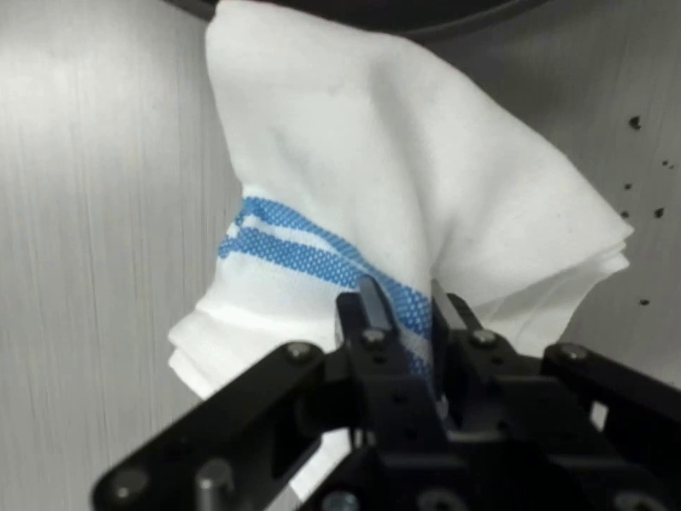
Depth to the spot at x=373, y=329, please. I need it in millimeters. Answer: 134 millimeters
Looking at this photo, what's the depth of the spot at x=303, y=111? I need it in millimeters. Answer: 162 millimeters
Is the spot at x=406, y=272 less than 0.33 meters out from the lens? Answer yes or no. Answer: yes
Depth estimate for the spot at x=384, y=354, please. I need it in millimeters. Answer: 123 millimeters
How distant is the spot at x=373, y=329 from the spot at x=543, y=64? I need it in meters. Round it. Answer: 0.19 meters
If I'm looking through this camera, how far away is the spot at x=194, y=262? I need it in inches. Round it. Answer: 11 inches
